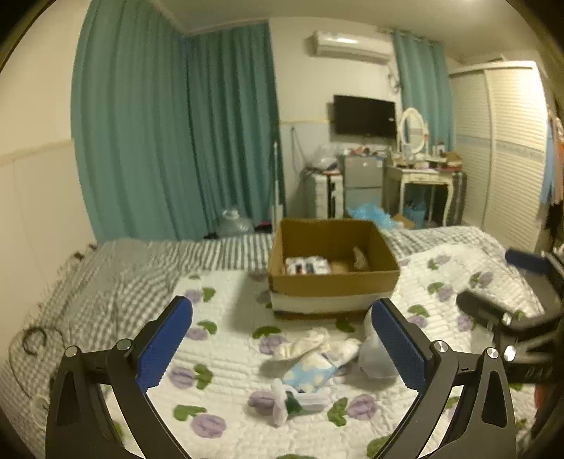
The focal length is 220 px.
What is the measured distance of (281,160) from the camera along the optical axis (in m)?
2.15

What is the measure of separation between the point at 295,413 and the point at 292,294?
0.19 m

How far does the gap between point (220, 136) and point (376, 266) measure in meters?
2.14

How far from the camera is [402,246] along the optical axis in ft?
1.80

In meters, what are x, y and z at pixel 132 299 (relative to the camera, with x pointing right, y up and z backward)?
(-0.295, -0.124, -0.348)

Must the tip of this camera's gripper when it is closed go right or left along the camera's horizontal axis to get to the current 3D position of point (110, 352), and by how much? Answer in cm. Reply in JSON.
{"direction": "left", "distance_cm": 6.5}

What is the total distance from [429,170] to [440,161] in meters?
0.23

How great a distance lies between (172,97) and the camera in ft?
4.85

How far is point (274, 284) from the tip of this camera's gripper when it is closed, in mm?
203

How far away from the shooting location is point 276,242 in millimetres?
406

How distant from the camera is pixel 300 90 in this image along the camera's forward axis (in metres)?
1.85

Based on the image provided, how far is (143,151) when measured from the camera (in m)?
1.15

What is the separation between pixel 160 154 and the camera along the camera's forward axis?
4.547 feet

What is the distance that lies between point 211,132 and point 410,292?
7.409 ft

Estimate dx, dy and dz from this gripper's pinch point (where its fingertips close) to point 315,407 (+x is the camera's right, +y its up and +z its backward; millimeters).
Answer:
(48, -192, -91)

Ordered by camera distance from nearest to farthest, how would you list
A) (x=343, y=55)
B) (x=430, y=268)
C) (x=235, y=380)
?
(x=235, y=380) < (x=430, y=268) < (x=343, y=55)

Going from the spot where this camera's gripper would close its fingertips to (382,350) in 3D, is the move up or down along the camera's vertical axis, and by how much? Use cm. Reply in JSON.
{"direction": "down", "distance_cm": 11.9}

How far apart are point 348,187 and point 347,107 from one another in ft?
2.83

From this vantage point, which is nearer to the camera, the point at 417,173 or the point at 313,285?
the point at 313,285

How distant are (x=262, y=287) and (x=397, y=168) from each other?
1.99 metres

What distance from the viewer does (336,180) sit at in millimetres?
1811

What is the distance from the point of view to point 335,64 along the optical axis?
1703mm

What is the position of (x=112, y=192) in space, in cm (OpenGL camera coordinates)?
(-89.1, 23.7, -88.3)

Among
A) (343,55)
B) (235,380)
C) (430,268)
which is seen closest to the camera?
(235,380)

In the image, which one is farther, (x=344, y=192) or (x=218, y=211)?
(x=218, y=211)

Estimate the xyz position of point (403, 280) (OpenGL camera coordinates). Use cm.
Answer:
(28.8, -10.1, -44.2)

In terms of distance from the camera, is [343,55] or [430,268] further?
[343,55]
